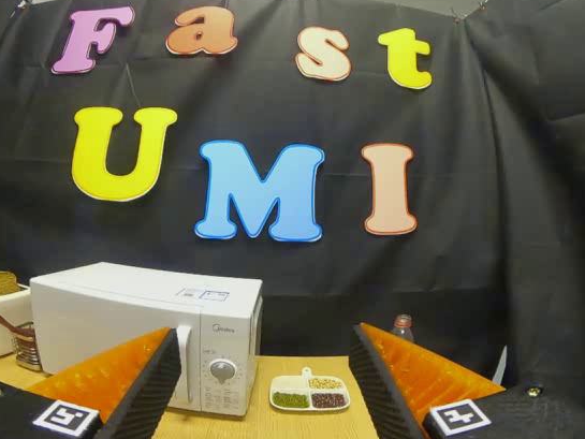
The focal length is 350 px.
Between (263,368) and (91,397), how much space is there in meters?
0.732

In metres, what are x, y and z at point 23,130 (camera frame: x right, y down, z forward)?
(-0.871, -0.307, 0.824)

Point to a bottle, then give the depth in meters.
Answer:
[400,323], 0.595 meters

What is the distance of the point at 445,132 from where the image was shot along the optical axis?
96.9cm

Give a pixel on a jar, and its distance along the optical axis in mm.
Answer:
[28,345], 488 mm

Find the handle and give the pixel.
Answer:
(187,365)

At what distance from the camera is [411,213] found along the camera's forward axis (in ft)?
3.140

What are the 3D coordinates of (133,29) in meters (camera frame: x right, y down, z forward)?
(-0.536, -0.729, 0.909)

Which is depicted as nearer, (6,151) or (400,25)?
(6,151)

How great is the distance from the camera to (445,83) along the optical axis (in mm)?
981

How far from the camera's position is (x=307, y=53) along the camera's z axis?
3.176 ft

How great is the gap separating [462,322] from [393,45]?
1.037 meters

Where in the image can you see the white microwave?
(145, 326)

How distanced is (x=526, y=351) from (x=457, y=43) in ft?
3.764

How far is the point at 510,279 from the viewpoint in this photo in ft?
2.622

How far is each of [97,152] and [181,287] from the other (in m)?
0.573

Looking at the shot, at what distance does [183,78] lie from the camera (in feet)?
3.021

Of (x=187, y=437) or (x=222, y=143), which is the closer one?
(x=187, y=437)

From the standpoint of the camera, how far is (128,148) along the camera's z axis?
2.931 ft

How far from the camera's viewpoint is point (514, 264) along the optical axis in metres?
0.795
